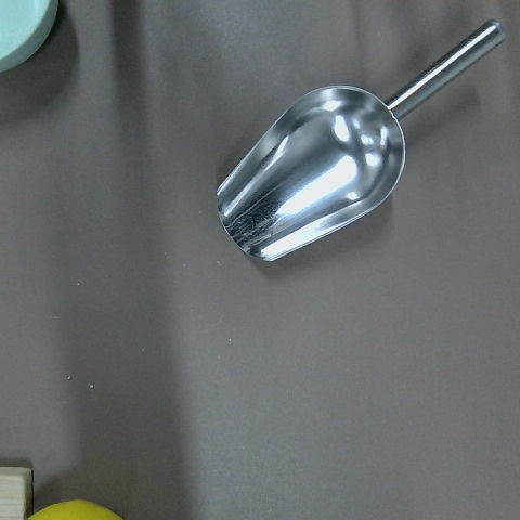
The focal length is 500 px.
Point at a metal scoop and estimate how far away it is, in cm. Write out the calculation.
Pixel: (327, 163)
Edge pixels: (322, 88), (402, 168)
Size in pixels = √((402 − 322)² + (168 − 88)²) = 113 px
Real size ≈ 8.3 cm
Depth = focal length × real size / size in pixels = 500 × 8.3 / 113 = 36.7 cm
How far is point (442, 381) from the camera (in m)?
0.399
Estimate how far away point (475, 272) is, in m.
0.400
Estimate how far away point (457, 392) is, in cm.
39.9
